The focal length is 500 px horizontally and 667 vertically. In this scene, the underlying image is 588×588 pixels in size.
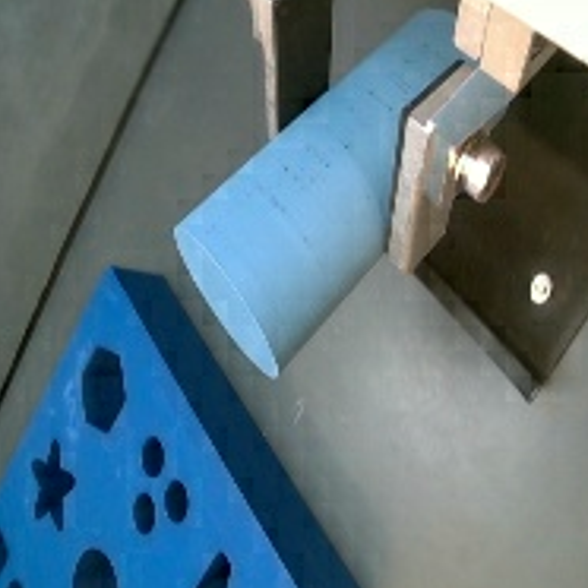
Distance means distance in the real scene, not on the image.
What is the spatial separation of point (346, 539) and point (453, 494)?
6.8 centimetres

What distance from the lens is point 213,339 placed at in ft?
1.153

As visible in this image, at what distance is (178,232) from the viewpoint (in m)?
0.143

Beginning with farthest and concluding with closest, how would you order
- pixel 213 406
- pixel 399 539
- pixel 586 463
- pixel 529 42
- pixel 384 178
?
pixel 213 406 > pixel 399 539 > pixel 586 463 > pixel 384 178 > pixel 529 42

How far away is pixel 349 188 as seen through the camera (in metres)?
0.139

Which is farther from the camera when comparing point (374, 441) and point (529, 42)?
point (374, 441)

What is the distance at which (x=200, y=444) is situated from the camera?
11.37 inches

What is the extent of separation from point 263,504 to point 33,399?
0.877 ft

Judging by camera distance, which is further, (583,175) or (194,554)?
(194,554)

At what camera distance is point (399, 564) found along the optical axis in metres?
0.278

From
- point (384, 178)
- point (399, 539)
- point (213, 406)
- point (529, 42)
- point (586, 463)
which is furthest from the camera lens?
point (213, 406)

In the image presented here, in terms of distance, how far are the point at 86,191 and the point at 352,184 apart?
0.335 meters

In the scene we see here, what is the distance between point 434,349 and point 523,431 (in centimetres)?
5.5

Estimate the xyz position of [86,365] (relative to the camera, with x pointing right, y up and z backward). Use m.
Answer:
(-0.139, -0.036, -0.340)

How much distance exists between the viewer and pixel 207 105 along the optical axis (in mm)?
367

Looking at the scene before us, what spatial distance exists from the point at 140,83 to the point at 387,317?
25.2 centimetres

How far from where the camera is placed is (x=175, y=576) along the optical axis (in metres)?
0.292

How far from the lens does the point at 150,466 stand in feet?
1.026

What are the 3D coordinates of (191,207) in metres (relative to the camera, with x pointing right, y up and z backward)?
(-0.075, 0.048, -0.368)

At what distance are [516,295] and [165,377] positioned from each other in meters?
0.203

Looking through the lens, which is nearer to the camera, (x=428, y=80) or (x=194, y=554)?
(x=428, y=80)

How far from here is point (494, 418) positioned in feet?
0.844

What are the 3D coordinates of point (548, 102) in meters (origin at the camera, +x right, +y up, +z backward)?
(0.130, 0.073, -0.244)
